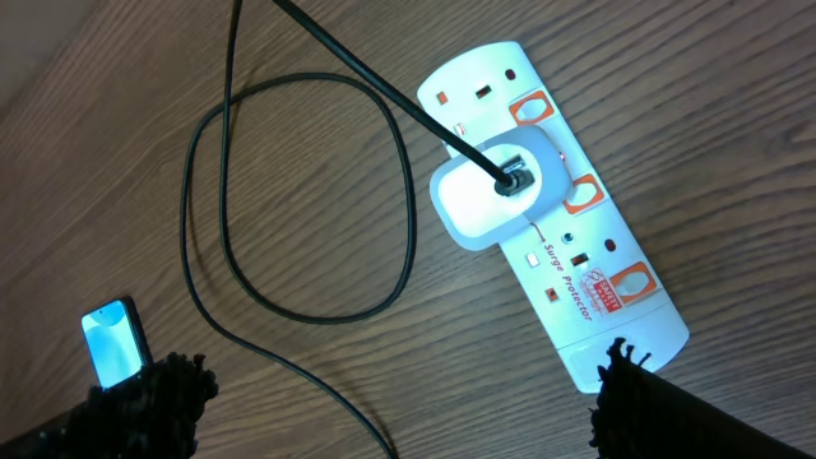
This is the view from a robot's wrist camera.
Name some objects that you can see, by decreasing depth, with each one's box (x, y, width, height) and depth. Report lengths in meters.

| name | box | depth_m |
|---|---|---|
| smartphone | [82, 297, 70, 92] | 0.397 |
| white power strip | [418, 42, 270, 351] | 0.225 |

